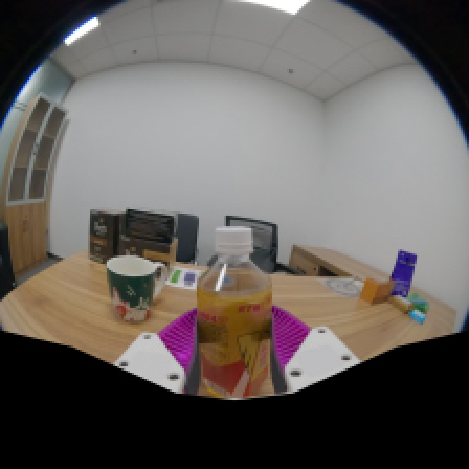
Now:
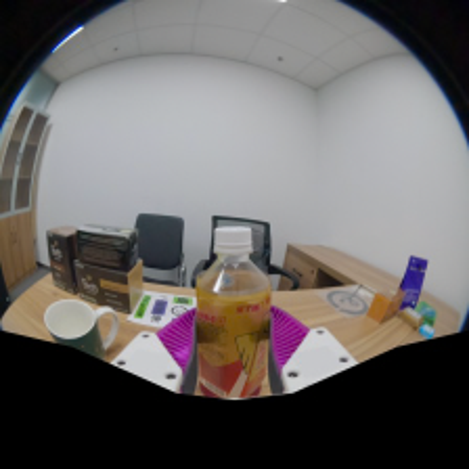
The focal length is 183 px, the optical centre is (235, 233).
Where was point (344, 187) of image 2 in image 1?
[347, 194]
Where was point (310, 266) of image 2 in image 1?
[313, 264]
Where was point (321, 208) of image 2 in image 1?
[325, 213]
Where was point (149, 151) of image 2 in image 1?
[168, 154]
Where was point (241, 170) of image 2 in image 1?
[253, 175]
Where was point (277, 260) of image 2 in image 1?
[283, 258]
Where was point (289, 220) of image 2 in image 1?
[295, 224]
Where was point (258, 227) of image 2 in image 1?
[267, 227]
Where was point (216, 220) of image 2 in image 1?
[229, 220]
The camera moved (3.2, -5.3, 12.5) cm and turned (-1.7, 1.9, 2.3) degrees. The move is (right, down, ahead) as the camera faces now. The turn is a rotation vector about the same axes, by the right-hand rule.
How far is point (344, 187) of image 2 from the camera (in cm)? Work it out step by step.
Same point in image 1: (347, 194)
Lens distortion: too large to triangulate
Estimated depth ≈ 131.8 cm
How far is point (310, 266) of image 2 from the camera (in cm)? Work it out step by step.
Same point in image 1: (313, 264)
Lens distortion: too large to triangulate
Estimated depth ≈ 103.3 cm
